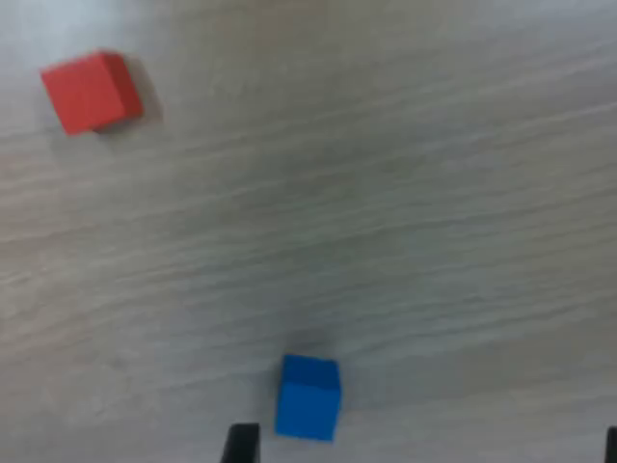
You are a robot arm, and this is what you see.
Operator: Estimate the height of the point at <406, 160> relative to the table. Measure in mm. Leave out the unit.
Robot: 0
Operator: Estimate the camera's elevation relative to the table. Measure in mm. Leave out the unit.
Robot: 253
